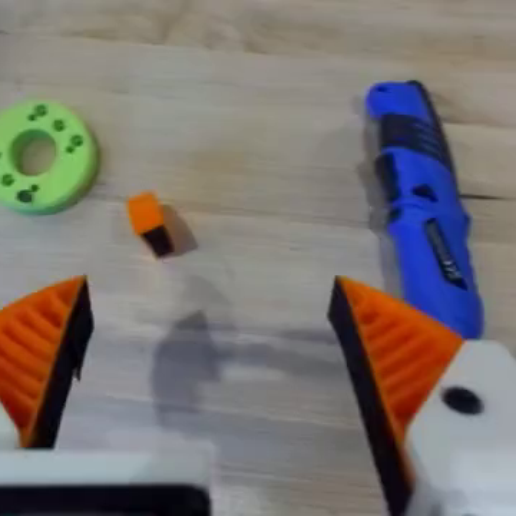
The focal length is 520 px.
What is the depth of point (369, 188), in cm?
40.7
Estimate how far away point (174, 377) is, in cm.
38.8
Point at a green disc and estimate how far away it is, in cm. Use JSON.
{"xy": [43, 192], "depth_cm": 39.4}
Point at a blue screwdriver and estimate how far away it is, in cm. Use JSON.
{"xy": [416, 172], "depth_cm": 37.0}
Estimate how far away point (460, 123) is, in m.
0.413
